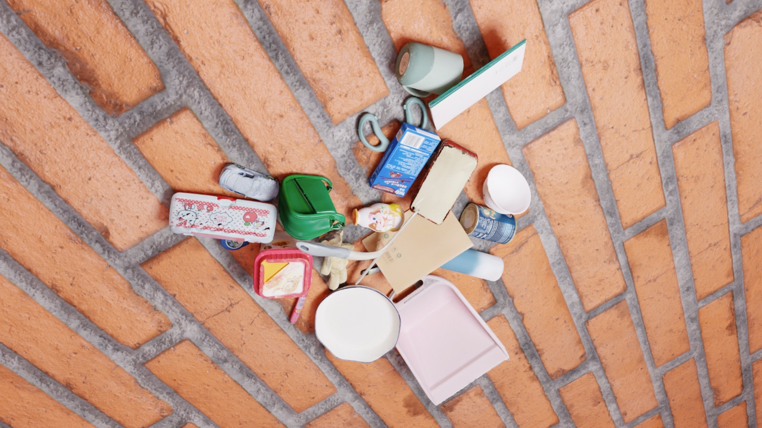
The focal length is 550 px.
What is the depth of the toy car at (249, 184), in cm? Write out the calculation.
Edges: (220, 172), (278, 193)
True span ≈ 12.1 cm
Span in pixels = √((278 − 220)² + (193 − 172)²) = 62 px
Depth = focal length × true span ÷ span in pixels = 550 × 12.1 ÷ 62 = 107.3 cm
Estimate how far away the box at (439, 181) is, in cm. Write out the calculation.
Edges: (463, 147), (421, 215)
True span ≈ 16.9 cm
Span in pixels = √((463 − 421)² + (215 − 147)²) = 80 px
Depth = focal length × true span ÷ span in pixels = 550 × 16.9 ÷ 80 = 116.2 cm
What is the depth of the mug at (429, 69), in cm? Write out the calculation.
Edges: (395, 69), (463, 69)
True span ≈ 12.9 cm
Span in pixels = 463 − 395 = 68 px
Depth = focal length × true span ÷ span in pixels = 550 × 12.9 ÷ 68 = 104.3 cm
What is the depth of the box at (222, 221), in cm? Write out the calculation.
Edges: (169, 211), (276, 223)
True span ≈ 21.1 cm
Span in pixels = √((276 − 169)² + (223 − 211)²) = 108 px
Depth = focal length × true span ÷ span in pixels = 550 × 21.1 ÷ 108 = 107.5 cm
